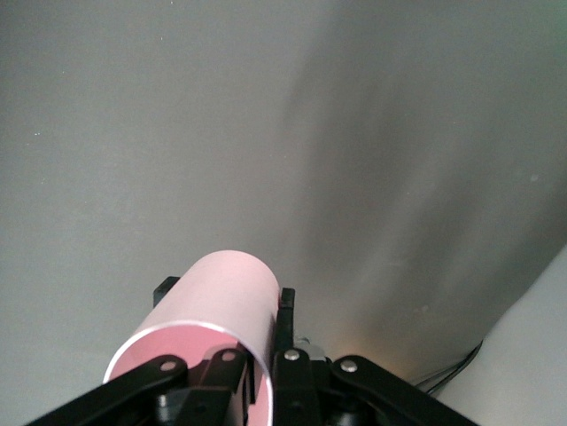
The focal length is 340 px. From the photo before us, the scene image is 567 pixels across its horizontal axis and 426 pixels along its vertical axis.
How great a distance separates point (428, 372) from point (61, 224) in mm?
831

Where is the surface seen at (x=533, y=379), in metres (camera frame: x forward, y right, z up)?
(0.689, 0.502, -0.334)

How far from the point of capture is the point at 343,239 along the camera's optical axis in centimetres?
60.4

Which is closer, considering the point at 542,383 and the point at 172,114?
the point at 172,114

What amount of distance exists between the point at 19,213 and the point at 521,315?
0.95 metres

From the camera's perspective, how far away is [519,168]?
595mm

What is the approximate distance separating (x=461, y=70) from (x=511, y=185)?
242 millimetres

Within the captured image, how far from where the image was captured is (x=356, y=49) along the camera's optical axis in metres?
0.47

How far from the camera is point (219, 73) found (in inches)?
17.92

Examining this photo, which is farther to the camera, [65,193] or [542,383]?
[542,383]

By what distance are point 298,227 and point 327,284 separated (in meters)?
0.14

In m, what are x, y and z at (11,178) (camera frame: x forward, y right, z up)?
(0.469, -0.379, 0.049)

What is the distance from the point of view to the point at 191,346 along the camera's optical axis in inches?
7.14

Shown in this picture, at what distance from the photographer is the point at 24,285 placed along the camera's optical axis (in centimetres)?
54.3

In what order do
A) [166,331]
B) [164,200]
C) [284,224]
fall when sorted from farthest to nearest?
[284,224] → [164,200] → [166,331]

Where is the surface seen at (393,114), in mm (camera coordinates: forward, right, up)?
(518, 164, 151)

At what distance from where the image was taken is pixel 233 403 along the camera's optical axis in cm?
9.5

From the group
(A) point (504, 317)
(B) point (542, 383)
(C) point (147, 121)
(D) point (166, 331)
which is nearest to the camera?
(D) point (166, 331)

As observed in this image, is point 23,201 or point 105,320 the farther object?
point 105,320

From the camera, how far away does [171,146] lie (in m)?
0.49

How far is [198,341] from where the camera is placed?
18.5 centimetres

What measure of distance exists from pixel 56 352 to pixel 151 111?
478 millimetres

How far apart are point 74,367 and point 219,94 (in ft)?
1.87
